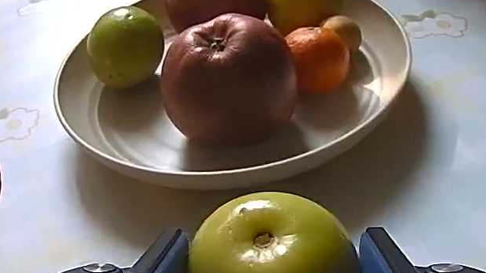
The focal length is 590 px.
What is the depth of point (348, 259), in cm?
13.1
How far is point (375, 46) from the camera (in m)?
0.34
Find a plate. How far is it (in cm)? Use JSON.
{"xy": [124, 126], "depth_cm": 31.2}
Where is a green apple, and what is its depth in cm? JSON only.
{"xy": [272, 266], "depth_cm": 12.4}
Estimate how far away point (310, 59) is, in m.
0.30
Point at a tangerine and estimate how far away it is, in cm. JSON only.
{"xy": [321, 55], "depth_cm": 30.4}
